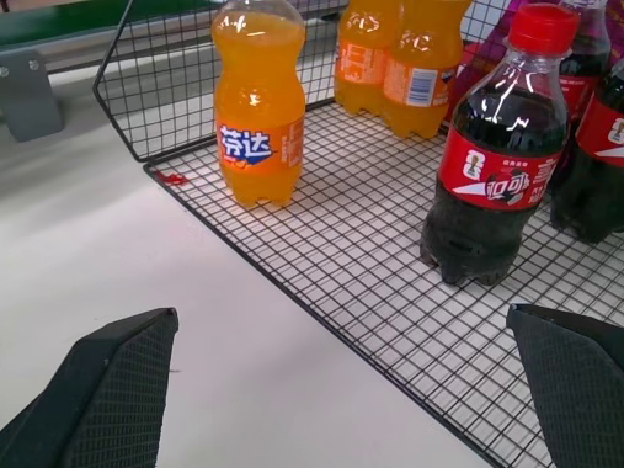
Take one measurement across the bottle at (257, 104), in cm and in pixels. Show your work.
Actual size ≈ 5.9 cm
Edge pixels: (216, 104), (305, 104)
Size in the image = 305 - 216 = 89 px
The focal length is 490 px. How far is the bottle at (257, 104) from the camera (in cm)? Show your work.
Distance from the camera = focal length · actual size / size in the image = 490 · 5.9 / 89 = 32.5 cm
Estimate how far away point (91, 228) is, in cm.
33.9
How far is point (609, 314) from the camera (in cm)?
30.6
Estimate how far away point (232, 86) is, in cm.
31.0
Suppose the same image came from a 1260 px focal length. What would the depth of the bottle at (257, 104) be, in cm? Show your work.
Distance from the camera = focal length · actual size / size in the image = 1260 · 5.9 / 89 = 83.5 cm
